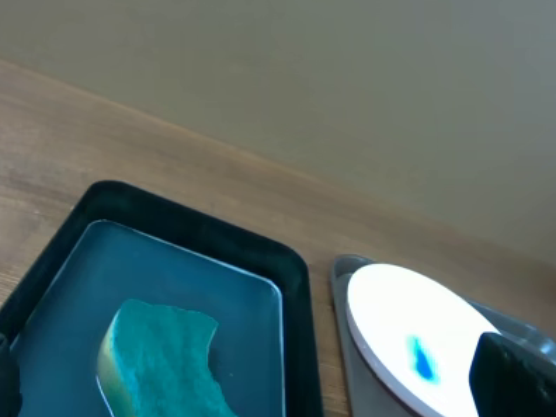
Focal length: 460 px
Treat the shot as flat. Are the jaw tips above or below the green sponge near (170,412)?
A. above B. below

A

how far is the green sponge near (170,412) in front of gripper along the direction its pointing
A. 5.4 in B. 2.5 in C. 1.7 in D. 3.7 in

D

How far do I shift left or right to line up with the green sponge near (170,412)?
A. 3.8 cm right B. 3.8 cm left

B

